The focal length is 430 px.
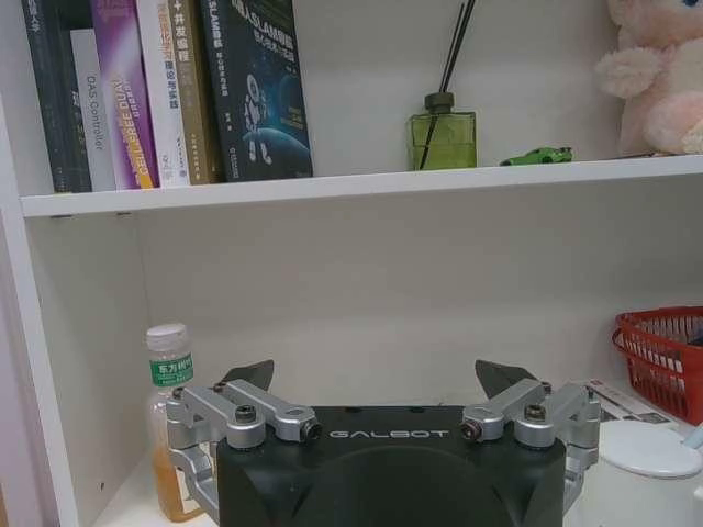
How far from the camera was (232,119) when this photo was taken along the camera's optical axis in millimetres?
434

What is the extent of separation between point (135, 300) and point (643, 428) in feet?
1.97

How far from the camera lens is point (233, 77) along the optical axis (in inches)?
17.06

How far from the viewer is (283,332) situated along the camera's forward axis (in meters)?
0.67

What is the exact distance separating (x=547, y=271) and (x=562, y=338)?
11.5 cm

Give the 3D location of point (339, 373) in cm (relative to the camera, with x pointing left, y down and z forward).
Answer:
(2.2, 16.2, 68.1)

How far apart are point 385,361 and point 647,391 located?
0.39 m

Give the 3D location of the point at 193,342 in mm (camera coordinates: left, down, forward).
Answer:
(231, 103, 624)

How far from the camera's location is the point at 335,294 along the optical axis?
2.174ft

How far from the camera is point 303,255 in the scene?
651mm

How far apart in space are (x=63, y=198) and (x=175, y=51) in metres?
0.17

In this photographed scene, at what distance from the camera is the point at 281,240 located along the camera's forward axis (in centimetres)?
64.5

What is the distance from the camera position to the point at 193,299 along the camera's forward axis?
64.8cm

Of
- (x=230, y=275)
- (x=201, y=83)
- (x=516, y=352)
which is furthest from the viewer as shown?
(x=516, y=352)

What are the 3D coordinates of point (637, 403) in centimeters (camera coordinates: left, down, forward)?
(-39.0, 18.2, 59.2)

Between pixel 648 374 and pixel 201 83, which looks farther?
pixel 648 374

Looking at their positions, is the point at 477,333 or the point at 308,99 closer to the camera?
the point at 308,99

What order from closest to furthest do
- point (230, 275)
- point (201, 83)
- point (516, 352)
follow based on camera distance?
point (201, 83) < point (230, 275) < point (516, 352)

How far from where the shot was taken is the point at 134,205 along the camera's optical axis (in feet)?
0.94

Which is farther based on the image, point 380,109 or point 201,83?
point 380,109

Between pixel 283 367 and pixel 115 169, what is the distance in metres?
0.37

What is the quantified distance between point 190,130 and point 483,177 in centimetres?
28.6

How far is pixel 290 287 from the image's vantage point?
2.153 ft
